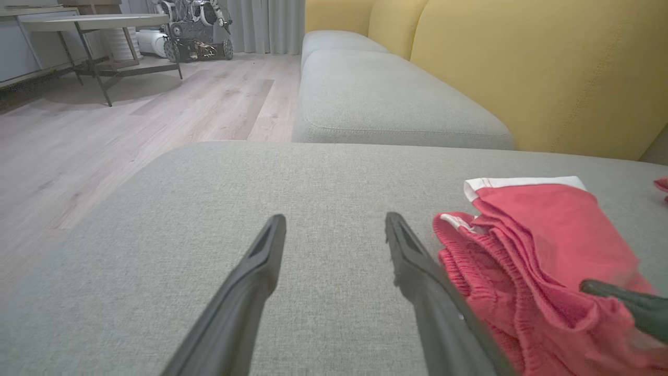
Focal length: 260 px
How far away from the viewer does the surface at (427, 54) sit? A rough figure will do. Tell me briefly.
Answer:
The estimated depth of the surface at (427, 54) from the camera is 1.22 m.
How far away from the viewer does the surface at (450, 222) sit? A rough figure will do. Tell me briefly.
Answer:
The estimated depth of the surface at (450, 222) from the camera is 0.21 m.
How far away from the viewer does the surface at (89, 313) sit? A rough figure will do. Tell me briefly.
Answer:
The estimated depth of the surface at (89, 313) from the camera is 0.18 m.
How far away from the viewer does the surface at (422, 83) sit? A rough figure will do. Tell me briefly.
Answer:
The estimated depth of the surface at (422, 83) from the camera is 0.84 m.
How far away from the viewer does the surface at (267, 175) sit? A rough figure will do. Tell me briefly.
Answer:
The estimated depth of the surface at (267, 175) from the camera is 0.34 m.
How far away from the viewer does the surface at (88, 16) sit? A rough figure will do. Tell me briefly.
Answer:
The estimated depth of the surface at (88, 16) from the camera is 1.52 m.
